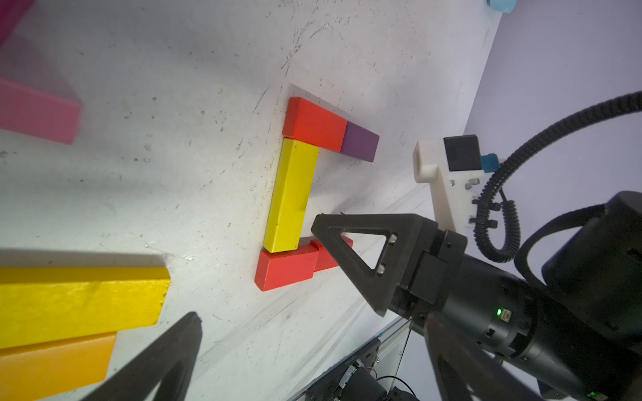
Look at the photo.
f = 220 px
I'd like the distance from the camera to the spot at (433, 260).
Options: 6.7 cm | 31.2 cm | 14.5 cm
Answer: 14.5 cm
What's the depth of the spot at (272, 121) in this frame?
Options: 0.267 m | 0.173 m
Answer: 0.173 m
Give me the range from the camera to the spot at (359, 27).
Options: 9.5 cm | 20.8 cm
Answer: 20.8 cm
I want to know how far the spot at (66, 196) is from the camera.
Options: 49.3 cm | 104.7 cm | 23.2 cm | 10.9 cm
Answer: 10.9 cm
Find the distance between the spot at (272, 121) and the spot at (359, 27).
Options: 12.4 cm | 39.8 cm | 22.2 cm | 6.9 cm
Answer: 12.4 cm
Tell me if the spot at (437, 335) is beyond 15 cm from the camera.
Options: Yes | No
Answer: No
